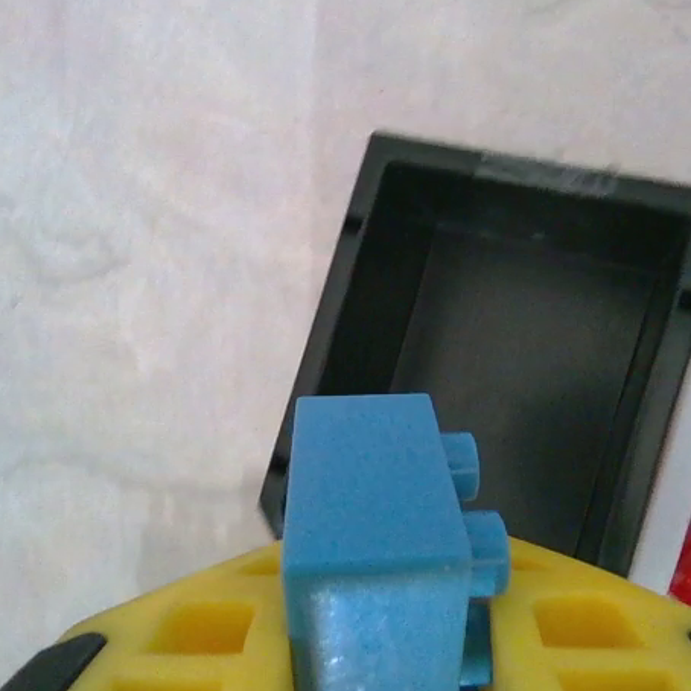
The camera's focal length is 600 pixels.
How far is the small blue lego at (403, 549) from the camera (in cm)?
7.0
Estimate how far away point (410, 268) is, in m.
0.260
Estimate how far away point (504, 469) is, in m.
0.258
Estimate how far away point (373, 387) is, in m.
0.260
